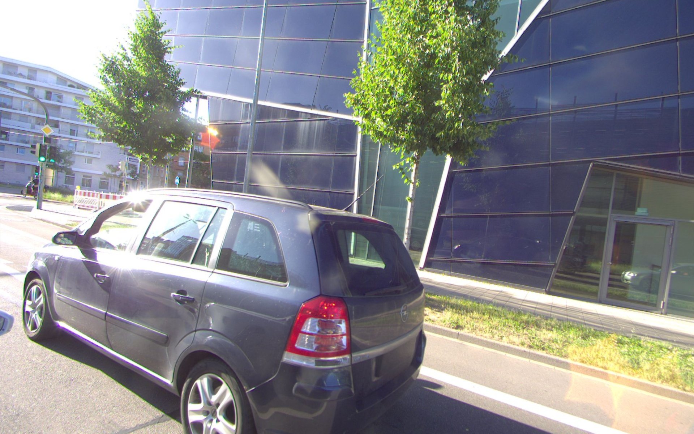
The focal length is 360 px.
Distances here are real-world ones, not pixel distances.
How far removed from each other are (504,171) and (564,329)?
536 cm

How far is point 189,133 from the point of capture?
12855 millimetres

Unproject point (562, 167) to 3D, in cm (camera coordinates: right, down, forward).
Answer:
(584, -156, 972)

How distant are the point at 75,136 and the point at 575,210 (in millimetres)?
84084

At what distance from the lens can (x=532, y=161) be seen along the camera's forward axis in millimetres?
10118

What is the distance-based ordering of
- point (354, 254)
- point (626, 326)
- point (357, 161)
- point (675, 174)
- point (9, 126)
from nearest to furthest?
point (354, 254) < point (626, 326) < point (675, 174) < point (357, 161) < point (9, 126)

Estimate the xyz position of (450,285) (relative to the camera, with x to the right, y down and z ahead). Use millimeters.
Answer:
(2729, 1520, 9549)

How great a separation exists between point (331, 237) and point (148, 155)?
481 inches

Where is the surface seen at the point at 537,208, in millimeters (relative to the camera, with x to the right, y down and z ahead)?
(5309, -481, 10025)

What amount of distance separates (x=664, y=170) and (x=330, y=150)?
9951mm

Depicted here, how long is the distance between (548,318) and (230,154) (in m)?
14.5

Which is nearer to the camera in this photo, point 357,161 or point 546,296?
point 546,296

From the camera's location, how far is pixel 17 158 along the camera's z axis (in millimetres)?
64929

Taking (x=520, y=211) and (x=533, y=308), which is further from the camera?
(x=520, y=211)

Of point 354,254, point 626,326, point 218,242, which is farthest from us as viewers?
point 626,326

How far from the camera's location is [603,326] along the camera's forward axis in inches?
276

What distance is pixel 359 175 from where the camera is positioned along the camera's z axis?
13.0 meters

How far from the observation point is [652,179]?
356 inches

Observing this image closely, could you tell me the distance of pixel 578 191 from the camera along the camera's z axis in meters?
9.51

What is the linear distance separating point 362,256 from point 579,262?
70.1 feet

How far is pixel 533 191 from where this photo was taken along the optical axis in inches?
396

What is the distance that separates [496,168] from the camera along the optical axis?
10515 mm

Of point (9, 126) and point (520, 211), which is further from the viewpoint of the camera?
point (9, 126)
